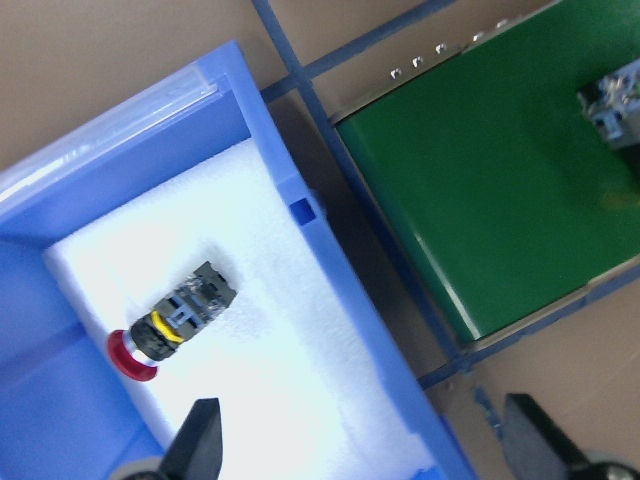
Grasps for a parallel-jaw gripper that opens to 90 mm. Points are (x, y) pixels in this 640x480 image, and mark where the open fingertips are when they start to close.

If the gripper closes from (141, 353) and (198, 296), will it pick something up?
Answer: No

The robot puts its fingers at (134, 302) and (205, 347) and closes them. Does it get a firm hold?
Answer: Yes

